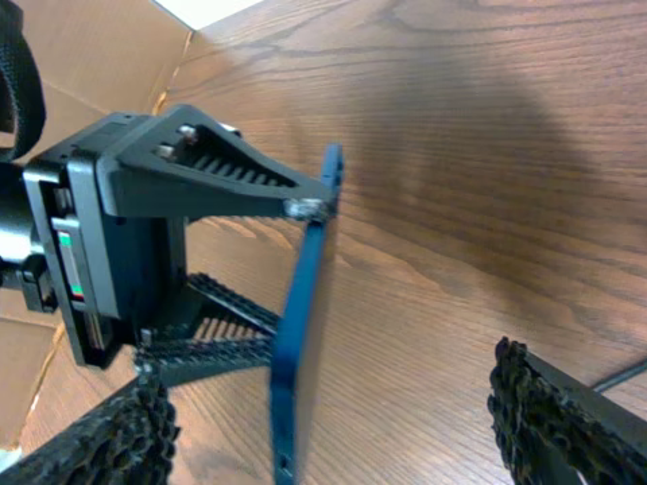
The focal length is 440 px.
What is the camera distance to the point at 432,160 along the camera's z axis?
331mm

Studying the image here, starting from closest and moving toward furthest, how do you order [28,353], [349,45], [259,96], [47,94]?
[349,45]
[259,96]
[47,94]
[28,353]

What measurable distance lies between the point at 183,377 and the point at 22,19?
17.5cm

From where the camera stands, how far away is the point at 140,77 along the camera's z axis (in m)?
0.767

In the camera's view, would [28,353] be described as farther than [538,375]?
Yes

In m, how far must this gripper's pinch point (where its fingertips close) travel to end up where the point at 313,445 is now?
0.251

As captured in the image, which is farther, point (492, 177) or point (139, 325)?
point (492, 177)

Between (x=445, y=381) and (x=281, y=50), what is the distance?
454 mm

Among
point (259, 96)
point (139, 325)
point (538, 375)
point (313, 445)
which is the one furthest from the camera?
point (259, 96)

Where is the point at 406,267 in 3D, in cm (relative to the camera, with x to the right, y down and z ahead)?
(5.9, 1.8, 31.5)

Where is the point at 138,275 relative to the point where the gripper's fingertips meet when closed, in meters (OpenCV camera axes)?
(-0.074, -0.021, 0.082)

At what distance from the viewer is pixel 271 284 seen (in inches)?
16.20

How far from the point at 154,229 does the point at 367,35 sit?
34.1cm

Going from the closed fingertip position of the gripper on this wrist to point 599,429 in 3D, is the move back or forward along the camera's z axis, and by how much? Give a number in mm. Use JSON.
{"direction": "back", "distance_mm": 32}

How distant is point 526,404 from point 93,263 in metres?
0.140

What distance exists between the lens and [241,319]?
0.217 m

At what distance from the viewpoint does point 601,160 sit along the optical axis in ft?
0.817

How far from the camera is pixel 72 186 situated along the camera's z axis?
0.137 m

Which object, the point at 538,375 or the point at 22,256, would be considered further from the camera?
the point at 22,256

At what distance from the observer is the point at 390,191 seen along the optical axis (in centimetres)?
35.0

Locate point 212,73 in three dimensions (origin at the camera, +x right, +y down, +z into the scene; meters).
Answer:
(-0.176, -0.267, 0.684)

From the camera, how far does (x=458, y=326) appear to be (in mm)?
273

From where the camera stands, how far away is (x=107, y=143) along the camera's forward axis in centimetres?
14.6

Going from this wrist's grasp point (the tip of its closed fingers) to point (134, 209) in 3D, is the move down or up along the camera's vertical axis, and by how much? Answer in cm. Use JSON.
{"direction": "up", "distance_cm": 4.5}

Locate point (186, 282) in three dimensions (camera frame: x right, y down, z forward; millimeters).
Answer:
(-73, 21, 231)

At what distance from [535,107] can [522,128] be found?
0.65 inches

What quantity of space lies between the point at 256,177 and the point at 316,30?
40.7 cm
